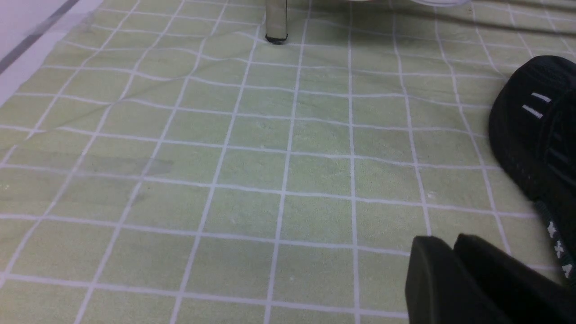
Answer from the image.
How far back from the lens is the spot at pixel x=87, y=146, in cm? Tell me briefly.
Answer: 31.4cm or so.
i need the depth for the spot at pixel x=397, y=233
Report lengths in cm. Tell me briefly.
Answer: Estimated at 26.6cm.
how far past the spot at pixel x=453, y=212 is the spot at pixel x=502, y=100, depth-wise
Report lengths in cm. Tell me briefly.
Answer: The spot at pixel x=502, y=100 is farther by 6.1cm.
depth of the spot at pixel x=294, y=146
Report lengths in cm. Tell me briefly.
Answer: It's about 32.4cm away.
